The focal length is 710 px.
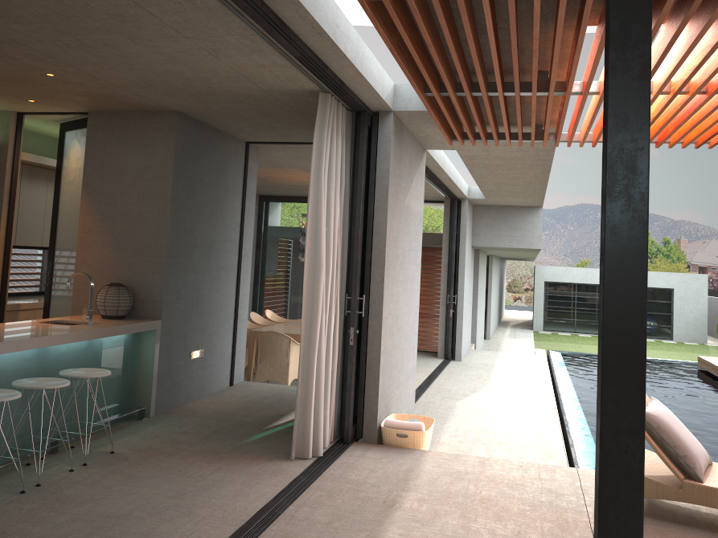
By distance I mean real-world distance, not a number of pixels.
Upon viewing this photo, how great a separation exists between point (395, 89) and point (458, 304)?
8574mm

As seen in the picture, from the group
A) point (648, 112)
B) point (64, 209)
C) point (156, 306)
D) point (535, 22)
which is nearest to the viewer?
point (648, 112)

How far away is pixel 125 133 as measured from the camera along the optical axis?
6994 millimetres

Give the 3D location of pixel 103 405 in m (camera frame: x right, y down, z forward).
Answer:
(-2.24, 1.19, 6.34)

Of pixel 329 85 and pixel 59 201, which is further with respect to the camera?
pixel 59 201

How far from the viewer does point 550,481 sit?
18.4 ft

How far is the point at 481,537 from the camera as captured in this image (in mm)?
4392

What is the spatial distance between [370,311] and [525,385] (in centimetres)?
633

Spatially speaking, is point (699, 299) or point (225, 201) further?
point (699, 299)

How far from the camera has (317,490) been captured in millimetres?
5079

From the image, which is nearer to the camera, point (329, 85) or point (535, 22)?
point (535, 22)

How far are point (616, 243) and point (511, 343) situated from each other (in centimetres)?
2303

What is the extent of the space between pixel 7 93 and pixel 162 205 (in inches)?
69.0

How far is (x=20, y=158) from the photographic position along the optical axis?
751 centimetres

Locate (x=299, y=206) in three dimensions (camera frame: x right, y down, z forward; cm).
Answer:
(-135, -141, 1604)

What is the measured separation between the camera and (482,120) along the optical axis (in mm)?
6156

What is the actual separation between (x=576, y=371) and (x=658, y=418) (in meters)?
9.32

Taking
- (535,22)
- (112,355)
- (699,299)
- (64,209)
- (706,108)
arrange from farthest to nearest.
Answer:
(699,299)
(64,209)
(112,355)
(706,108)
(535,22)

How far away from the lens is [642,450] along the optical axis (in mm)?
2120

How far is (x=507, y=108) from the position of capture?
576 centimetres

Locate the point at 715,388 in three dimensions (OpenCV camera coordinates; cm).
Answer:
(627, 208, 1284)

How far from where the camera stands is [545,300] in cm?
3083

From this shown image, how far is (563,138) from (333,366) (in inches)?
118
